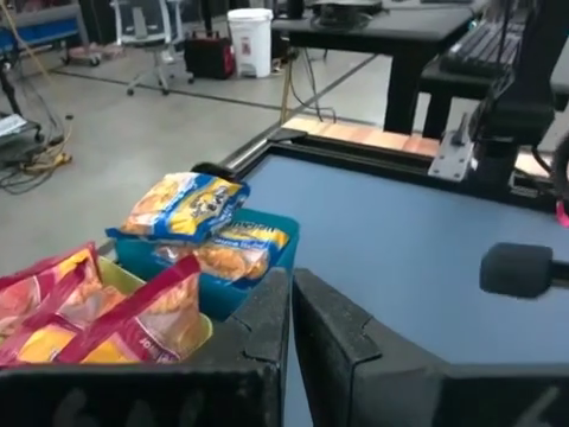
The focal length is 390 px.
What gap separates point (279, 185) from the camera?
633 millimetres

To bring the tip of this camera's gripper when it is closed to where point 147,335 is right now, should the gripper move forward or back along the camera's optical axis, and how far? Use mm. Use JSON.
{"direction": "forward", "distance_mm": 144}

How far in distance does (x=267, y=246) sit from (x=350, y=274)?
0.375 ft

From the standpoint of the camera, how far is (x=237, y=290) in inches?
14.18

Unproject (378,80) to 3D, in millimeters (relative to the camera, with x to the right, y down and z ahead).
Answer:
(884, -1261, 3712)

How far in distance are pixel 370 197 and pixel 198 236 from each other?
31.5 centimetres

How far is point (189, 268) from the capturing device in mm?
280

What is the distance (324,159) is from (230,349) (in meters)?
0.642

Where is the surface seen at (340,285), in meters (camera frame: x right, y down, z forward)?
(0.064, 0.083, 0.451)

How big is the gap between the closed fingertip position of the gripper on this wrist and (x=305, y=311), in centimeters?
2.5

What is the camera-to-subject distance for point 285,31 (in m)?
1.053

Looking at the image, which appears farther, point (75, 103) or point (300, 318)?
point (75, 103)

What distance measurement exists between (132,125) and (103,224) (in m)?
1.398

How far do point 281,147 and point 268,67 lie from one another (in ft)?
11.697

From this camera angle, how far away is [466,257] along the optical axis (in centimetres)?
48.6

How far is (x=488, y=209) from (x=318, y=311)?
565mm

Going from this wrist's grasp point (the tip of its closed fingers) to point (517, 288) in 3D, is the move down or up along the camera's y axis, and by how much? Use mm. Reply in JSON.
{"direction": "down", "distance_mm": 29}

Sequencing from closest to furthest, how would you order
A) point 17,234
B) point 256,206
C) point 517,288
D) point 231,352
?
point 231,352 < point 517,288 < point 256,206 < point 17,234

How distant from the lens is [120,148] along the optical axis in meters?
2.758

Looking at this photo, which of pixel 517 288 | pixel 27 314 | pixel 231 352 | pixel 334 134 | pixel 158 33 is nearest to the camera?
pixel 231 352

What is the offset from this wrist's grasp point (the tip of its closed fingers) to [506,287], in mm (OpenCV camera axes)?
(144, 29, 152)

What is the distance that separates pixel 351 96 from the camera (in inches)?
133.12

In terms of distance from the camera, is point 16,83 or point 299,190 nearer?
point 299,190

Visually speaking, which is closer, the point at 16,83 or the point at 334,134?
the point at 334,134

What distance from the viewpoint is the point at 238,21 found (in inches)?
146.21

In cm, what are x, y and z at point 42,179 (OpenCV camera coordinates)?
(-161.0, -22.5, 242.0)

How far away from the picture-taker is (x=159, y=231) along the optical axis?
0.384 m
